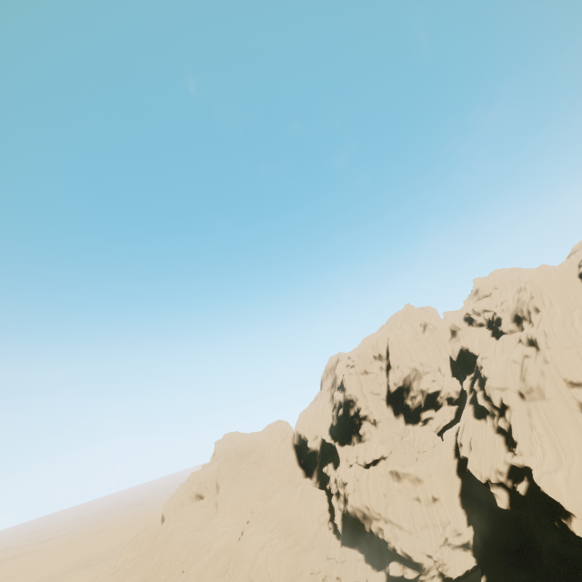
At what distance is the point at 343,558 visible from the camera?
49.5 metres

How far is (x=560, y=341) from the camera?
38281 millimetres

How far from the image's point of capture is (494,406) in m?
43.9

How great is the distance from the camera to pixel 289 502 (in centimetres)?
6153

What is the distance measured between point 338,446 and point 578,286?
167 ft

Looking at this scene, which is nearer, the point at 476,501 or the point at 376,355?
the point at 476,501

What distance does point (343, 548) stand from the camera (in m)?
50.3

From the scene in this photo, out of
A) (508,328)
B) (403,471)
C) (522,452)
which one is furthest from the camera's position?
(508,328)

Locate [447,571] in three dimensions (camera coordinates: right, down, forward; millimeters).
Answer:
(21832, 39045, 40500)

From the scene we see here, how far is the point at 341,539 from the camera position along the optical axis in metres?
51.6

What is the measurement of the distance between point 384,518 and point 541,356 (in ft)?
110

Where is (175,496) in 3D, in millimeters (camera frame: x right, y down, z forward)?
(-30406, 53776, 76312)

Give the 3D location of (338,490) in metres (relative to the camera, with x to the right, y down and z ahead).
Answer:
(8.83, 36.93, 53.84)

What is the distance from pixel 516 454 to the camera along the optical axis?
36.0 m

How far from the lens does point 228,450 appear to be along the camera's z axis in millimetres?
78312

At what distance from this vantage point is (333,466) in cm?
6059

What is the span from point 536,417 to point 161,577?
65.3 metres

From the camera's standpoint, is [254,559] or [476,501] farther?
[254,559]

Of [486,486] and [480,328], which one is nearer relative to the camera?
[486,486]

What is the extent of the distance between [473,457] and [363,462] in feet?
58.3

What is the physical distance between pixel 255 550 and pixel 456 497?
35157 mm

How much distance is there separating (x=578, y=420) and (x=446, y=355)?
101 feet

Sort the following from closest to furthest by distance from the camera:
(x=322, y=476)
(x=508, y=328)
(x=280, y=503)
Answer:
(x=508, y=328) → (x=280, y=503) → (x=322, y=476)
